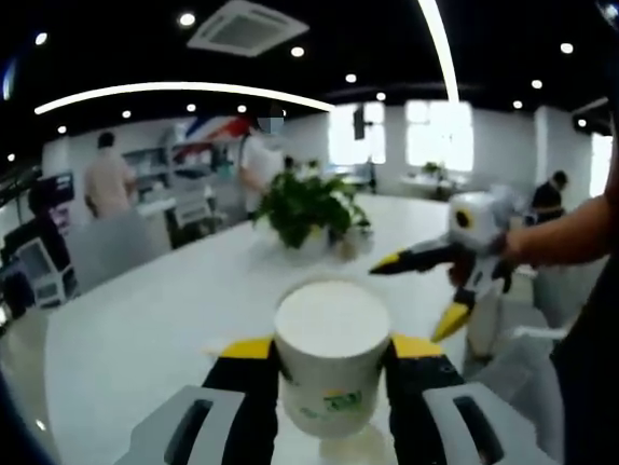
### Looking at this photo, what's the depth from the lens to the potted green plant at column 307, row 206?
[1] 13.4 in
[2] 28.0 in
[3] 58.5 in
2

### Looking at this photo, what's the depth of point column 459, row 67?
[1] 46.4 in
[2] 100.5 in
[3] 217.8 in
2

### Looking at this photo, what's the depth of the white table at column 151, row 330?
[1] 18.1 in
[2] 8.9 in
1

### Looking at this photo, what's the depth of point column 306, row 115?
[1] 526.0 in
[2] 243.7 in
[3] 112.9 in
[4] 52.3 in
2

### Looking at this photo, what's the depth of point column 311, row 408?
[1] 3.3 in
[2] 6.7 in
1

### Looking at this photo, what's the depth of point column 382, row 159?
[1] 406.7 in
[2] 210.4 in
2

